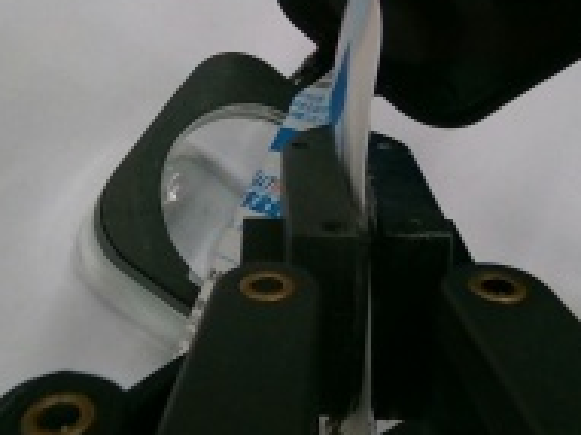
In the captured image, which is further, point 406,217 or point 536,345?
point 406,217

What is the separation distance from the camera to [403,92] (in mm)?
195

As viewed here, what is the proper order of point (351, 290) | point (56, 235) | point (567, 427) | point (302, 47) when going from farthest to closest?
point (302, 47), point (56, 235), point (351, 290), point (567, 427)

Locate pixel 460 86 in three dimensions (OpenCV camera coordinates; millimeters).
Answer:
(48, -37, 184)

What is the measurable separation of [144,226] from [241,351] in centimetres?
11.3

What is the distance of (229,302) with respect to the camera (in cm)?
7.4

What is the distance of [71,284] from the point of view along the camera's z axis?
0.790ft

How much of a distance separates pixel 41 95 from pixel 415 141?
0.553 ft

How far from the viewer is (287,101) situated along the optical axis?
0.648ft

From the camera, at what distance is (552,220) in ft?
1.108

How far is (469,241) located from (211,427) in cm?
27.3

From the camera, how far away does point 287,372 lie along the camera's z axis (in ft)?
0.208

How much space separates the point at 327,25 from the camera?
0.613 feet

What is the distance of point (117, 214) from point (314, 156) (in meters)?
0.079

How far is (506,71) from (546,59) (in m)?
0.011

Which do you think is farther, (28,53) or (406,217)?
(28,53)

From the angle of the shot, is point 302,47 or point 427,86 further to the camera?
point 302,47

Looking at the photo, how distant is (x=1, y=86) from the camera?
24.5 centimetres

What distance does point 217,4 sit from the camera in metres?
0.289

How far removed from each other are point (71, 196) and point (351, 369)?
0.186m

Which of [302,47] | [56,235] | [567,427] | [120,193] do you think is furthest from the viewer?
[302,47]

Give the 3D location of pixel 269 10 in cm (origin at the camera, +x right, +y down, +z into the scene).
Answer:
(-1.0, -9.5, 29.9)

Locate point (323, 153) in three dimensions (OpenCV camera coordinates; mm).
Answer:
(6, -11, 113)
